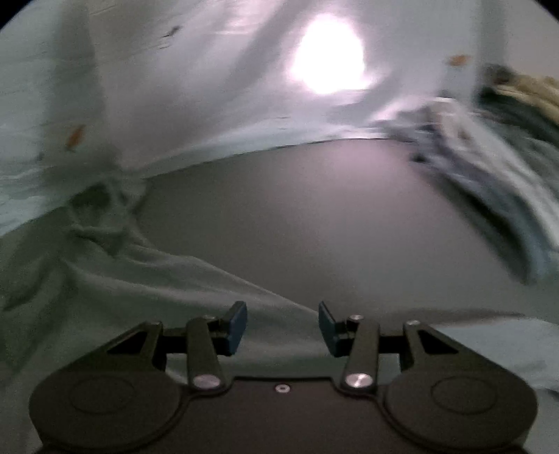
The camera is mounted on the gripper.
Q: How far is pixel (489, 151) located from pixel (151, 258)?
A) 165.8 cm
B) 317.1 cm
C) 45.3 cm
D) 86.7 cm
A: C
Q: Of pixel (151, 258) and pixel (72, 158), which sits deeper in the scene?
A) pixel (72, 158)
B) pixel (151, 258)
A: A
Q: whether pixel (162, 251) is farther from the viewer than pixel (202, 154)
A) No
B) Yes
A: A
